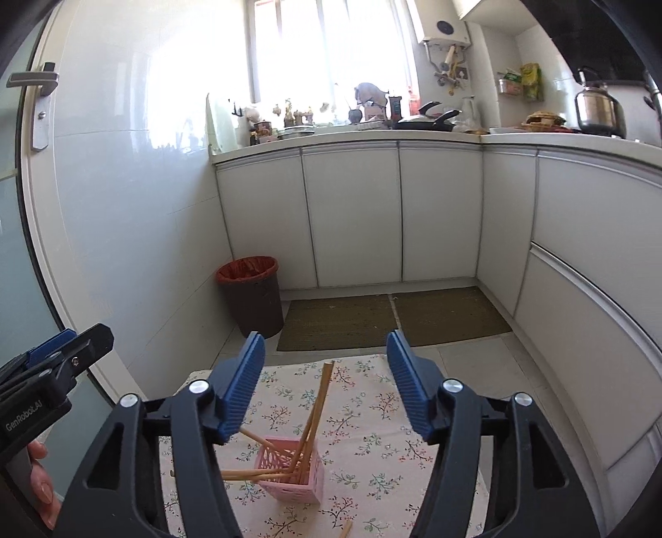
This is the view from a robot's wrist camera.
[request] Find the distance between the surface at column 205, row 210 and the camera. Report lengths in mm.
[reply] Around 946 millimetres.
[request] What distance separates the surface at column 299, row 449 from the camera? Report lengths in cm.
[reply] Around 27.2 centimetres.
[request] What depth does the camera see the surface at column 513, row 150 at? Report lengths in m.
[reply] Around 0.658 metres.
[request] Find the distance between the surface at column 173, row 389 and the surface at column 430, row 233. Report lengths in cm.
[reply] Around 118.6 centimetres.
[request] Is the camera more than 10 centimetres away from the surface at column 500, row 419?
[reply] No.
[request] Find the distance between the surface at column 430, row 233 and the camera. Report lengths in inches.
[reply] Around 42.3 inches.
